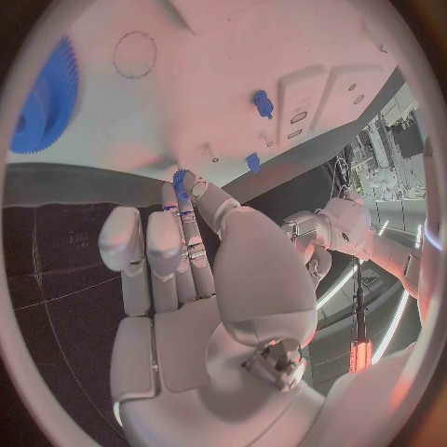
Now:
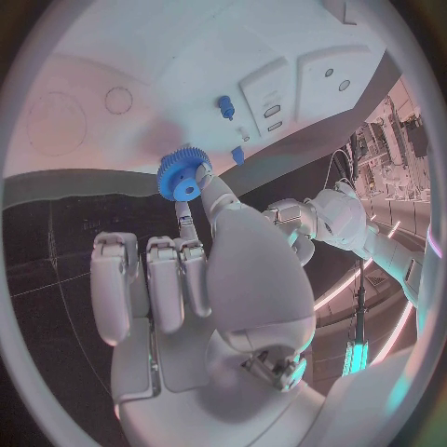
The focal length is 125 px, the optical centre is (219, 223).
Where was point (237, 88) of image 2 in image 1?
[276, 85]
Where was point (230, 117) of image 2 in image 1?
[269, 116]
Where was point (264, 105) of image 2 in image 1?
[295, 110]
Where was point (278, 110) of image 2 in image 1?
[304, 117]
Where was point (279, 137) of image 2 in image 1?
[292, 145]
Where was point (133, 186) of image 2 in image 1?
[131, 194]
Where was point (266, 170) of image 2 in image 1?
[269, 179]
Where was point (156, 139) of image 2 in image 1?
[172, 131]
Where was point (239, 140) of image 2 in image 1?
[257, 145]
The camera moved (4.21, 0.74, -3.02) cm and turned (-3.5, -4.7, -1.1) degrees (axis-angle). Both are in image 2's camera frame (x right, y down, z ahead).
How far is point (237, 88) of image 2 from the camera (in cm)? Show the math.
Same point in image 1: (276, 85)
Lens distortion: too large to triangulate
Estimated depth ≈ 10.0 cm
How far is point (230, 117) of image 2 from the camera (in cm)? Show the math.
Same point in image 1: (269, 116)
Lens distortion: too large to triangulate
Estimated depth ≈ 11.5 cm
